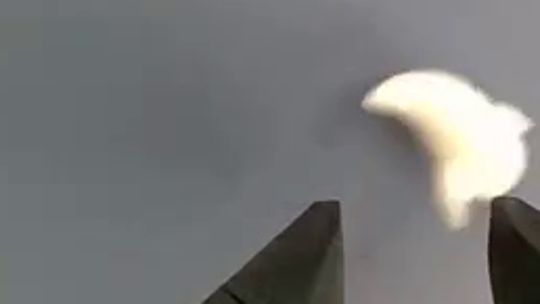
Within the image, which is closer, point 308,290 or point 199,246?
point 308,290

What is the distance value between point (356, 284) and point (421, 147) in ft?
0.09

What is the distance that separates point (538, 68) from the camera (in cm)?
12.7

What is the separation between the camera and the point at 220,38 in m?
0.11

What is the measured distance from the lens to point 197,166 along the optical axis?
0.374 ft

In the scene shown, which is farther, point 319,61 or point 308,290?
point 319,61

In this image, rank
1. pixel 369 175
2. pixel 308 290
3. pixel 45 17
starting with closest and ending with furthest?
1. pixel 308 290
2. pixel 45 17
3. pixel 369 175

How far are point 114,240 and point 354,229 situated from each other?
0.04 m

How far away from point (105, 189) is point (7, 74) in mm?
23

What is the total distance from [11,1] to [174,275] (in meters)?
0.05

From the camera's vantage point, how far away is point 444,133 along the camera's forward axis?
119mm

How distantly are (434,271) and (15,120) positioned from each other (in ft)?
0.27

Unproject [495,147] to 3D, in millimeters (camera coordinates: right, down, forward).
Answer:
(41, -1, 120)

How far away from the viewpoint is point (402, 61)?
11.9cm

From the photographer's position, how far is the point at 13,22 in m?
0.10

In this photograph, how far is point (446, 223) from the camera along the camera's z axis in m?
0.13

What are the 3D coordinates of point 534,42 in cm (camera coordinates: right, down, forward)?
(5.1, -2.1, 12.5)

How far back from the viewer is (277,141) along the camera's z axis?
0.382ft

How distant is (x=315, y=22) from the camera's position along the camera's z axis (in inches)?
4.43

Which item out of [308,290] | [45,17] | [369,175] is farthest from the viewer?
[369,175]

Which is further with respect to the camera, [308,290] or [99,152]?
[99,152]

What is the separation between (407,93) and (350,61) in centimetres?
1.2

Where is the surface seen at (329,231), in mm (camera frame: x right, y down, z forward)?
(8, 11, 91)
